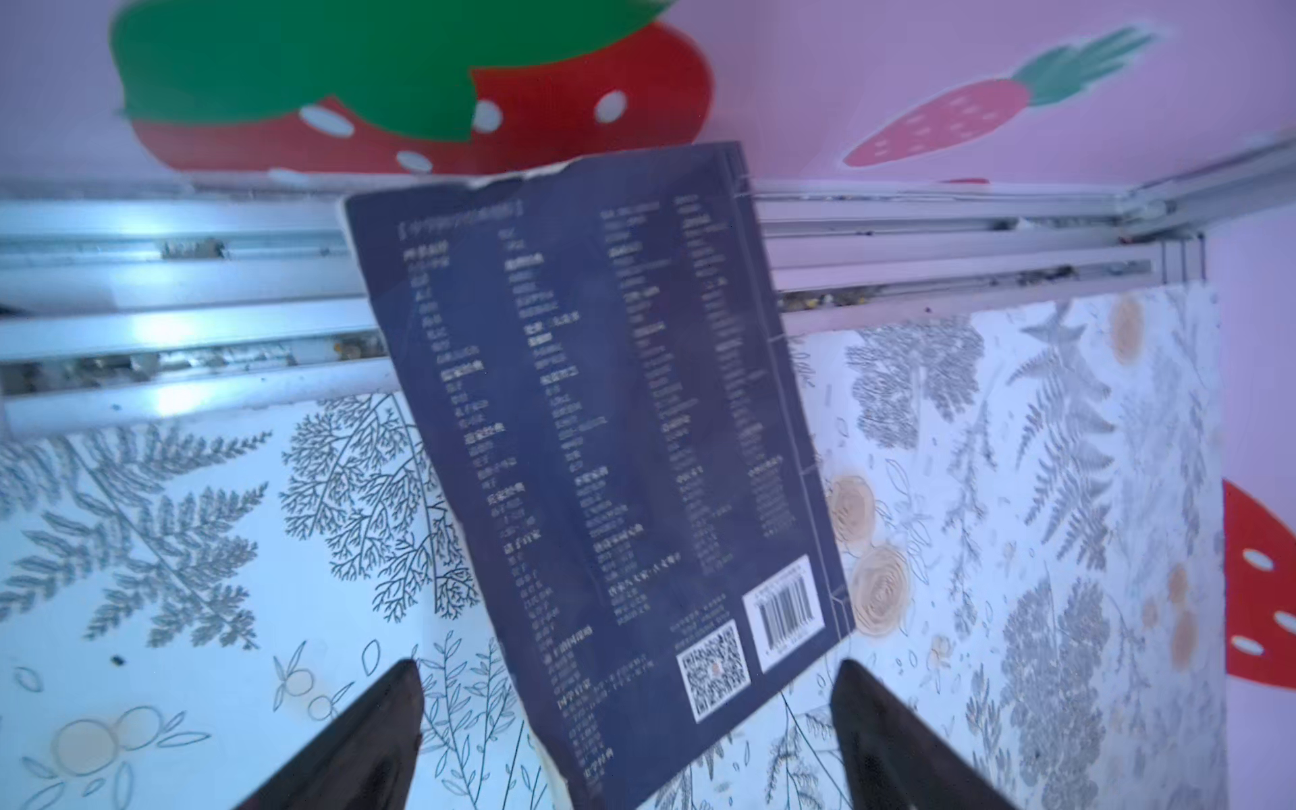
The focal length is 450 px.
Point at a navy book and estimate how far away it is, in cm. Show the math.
Position in the image: (574, 293)
Edges: (540, 170), (683, 768)
Span in pixels = √((683 − 540)² + (768 − 170)²) = 615 px
True span ≈ 17.9 cm
Distance from the camera = focal length × true span ÷ span in pixels = 450 × 17.9 ÷ 615 = 13.1 cm
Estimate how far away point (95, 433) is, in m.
0.106
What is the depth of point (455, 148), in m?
0.145
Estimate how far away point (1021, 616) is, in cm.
24.3
